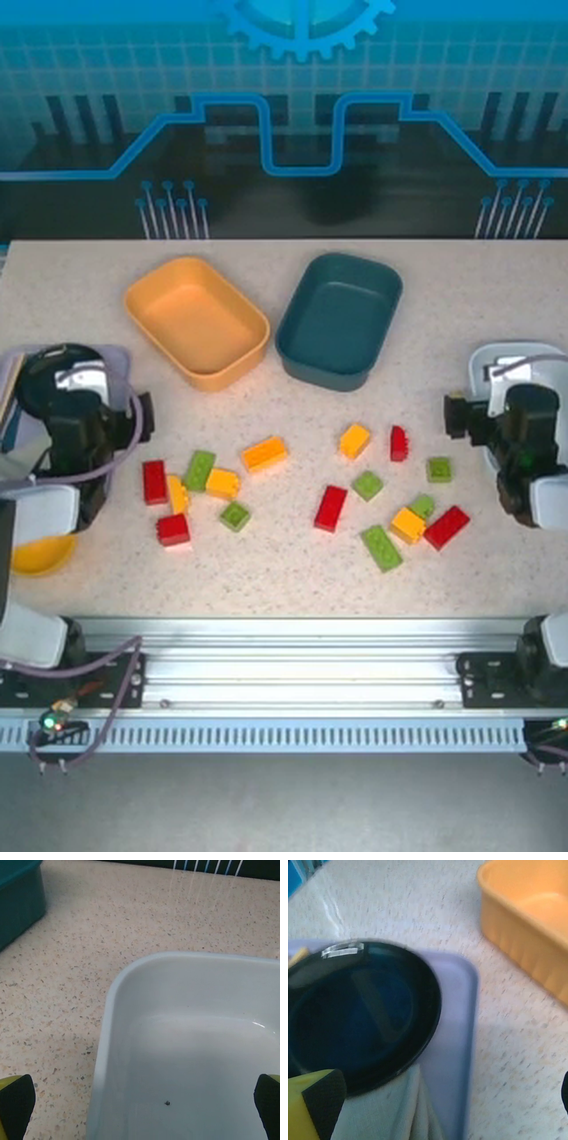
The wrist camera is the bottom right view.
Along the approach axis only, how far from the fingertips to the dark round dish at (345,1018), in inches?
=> 3.4 in
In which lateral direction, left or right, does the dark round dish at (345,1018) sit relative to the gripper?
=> left
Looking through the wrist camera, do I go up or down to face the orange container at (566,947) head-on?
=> up
